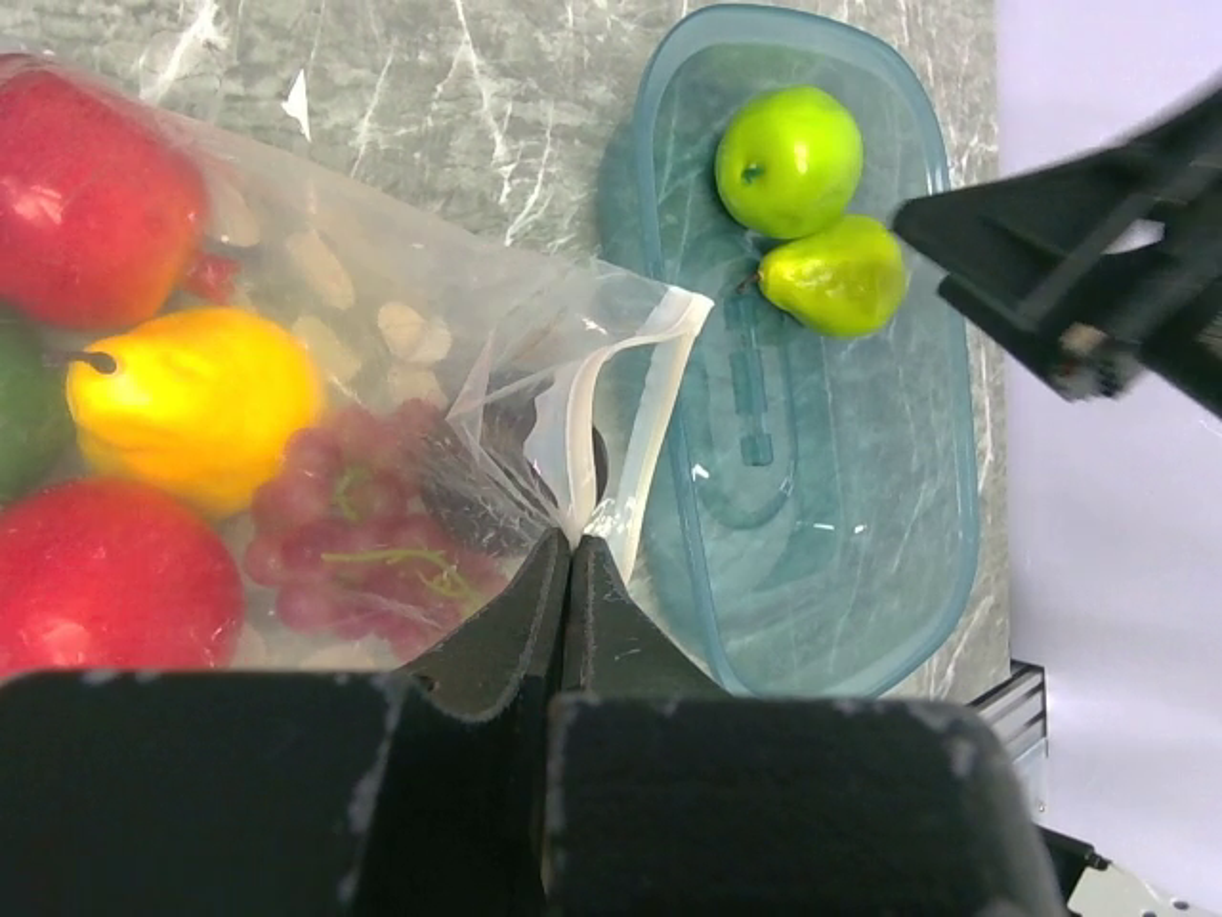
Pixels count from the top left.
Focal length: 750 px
For my lab report, what is the width of the yellow-green fruit at (837,277) (metres)? It measures about 0.077 meters.
How wide is the green apple at (791,144) where the fingers would close on it (metres)? It measures about 0.080 meters.
Can you tell how far the yellow-green fruit at (837,277) is from the camera (metres)? About 0.437 meters from the camera.
What's the z-distance of the green apple at (791,144) from the camera (metres)? I'd say 0.381 meters.
